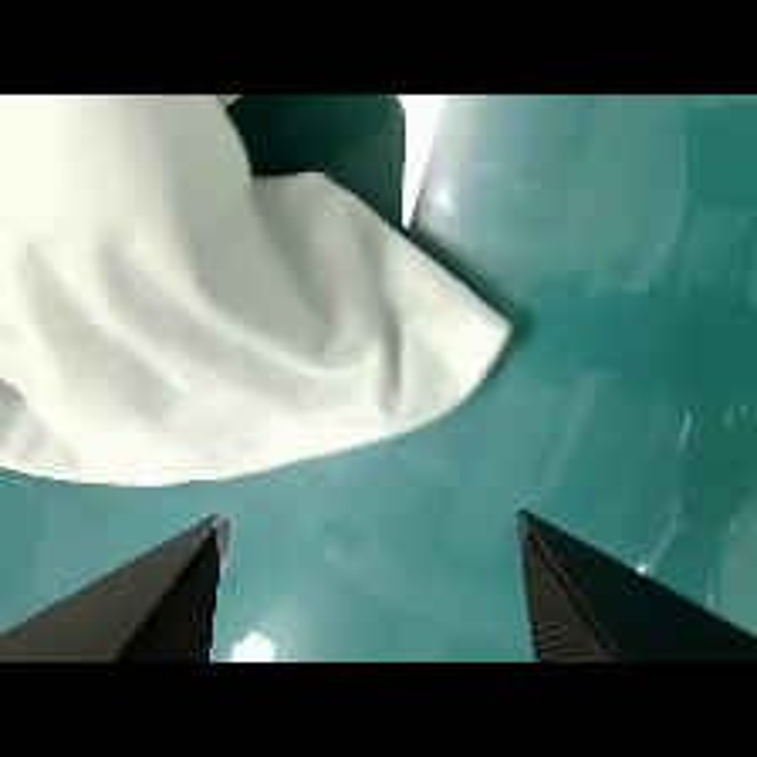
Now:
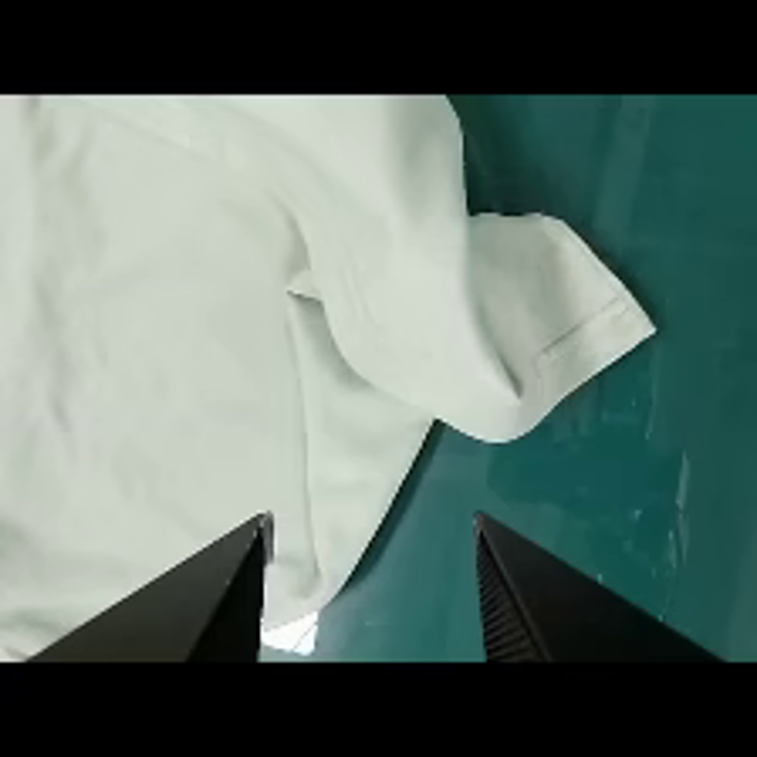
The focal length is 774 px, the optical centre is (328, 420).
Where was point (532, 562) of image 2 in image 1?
on the gripper
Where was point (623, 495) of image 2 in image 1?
out of view
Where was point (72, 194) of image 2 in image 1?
out of view
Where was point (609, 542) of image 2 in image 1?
out of view
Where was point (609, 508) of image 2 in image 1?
out of view
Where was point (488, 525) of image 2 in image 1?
on the gripper
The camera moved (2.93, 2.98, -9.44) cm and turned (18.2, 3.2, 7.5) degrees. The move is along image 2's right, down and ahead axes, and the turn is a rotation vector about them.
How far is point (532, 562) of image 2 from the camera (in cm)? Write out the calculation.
Same point in image 1: it moves with the camera, so can't triangulate
Estimated depth ≈ 13.5 cm
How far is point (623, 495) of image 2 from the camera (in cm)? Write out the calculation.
Same point in image 1: out of view, so can't triangulate
Estimated depth ≈ 32.4 cm
